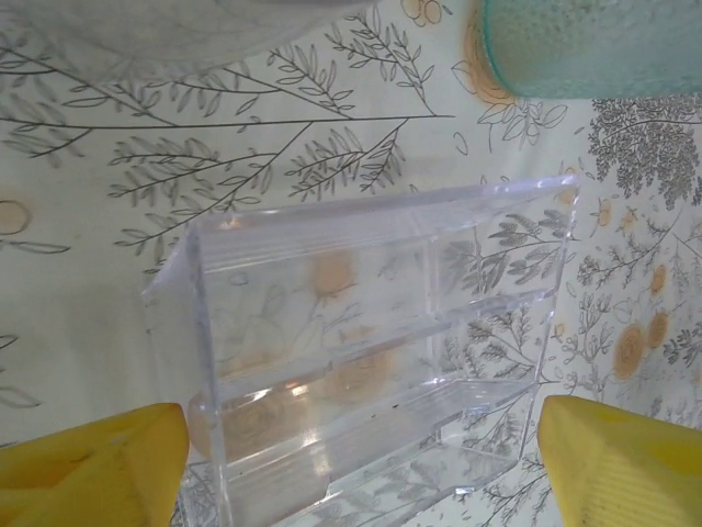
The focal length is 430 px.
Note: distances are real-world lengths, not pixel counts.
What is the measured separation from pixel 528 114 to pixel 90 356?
0.20 metres

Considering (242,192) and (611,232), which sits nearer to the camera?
(242,192)

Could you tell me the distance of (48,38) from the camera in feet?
0.33

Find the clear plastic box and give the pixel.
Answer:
(373, 363)

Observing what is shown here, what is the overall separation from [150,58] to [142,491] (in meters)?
0.10

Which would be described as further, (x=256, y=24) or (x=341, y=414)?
(x=341, y=414)

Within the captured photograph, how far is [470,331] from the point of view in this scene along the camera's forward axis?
0.19m

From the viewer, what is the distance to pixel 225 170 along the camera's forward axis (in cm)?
12.6

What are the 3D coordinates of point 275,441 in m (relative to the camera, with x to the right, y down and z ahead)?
(-0.027, 0.061, 0.147)

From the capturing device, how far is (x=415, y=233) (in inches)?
6.59

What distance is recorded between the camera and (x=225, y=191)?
126 mm

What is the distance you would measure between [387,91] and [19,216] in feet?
0.38

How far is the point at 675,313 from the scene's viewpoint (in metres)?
0.32

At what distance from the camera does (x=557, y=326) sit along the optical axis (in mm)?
233

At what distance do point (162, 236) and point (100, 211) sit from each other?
0.02 metres

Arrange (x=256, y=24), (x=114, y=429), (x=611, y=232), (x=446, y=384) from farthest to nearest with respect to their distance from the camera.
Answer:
(x=611, y=232), (x=446, y=384), (x=256, y=24), (x=114, y=429)

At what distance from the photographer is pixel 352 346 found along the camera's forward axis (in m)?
0.16

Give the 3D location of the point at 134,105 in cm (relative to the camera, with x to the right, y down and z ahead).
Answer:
(-5.8, -4.1, 11.1)
